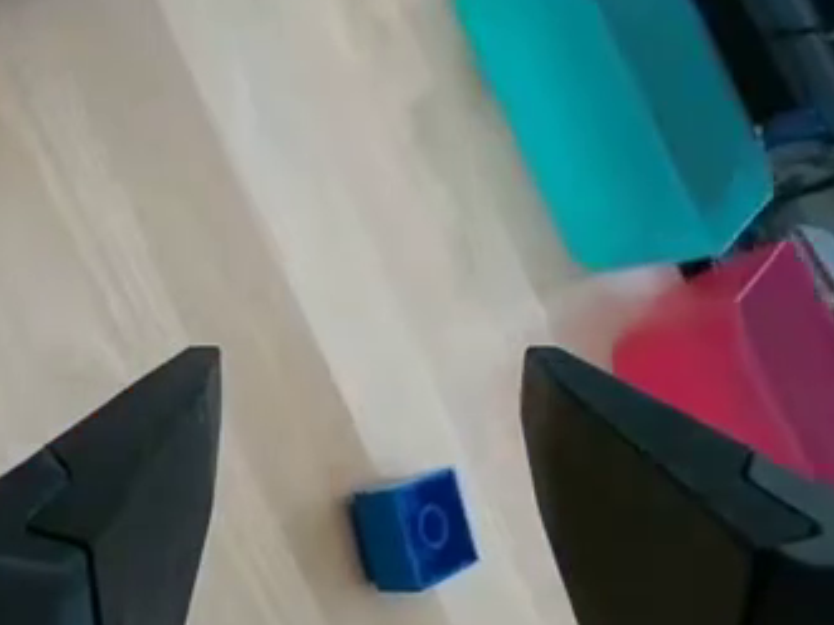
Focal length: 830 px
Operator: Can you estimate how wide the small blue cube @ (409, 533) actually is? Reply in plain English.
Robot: For the small blue cube @ (409, 533), the width is 0.038 metres.
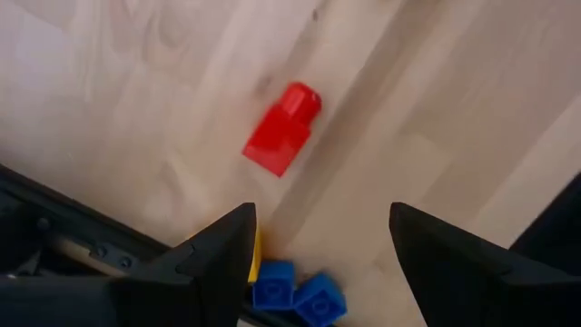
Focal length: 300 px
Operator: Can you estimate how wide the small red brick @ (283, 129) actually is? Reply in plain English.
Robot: For the small red brick @ (283, 129), the width is 0.031 metres.
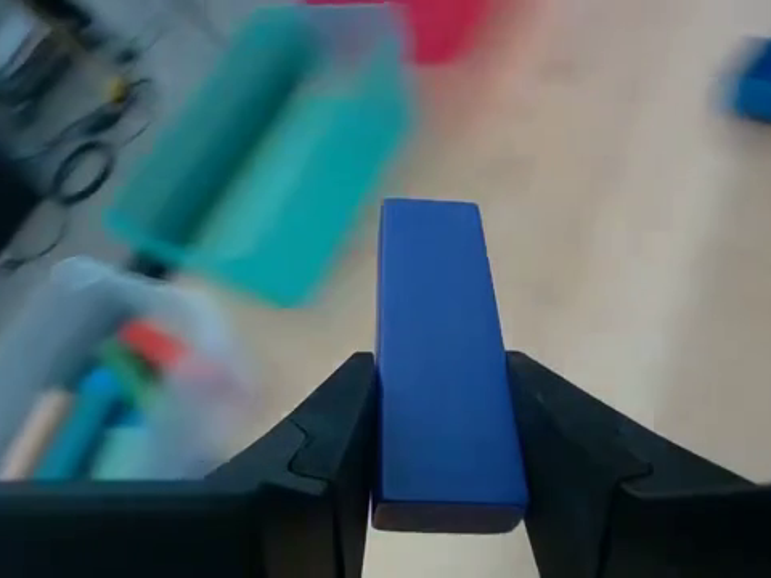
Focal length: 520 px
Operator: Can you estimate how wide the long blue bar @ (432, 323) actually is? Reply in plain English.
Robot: For the long blue bar @ (432, 323), the width is 0.024 metres.
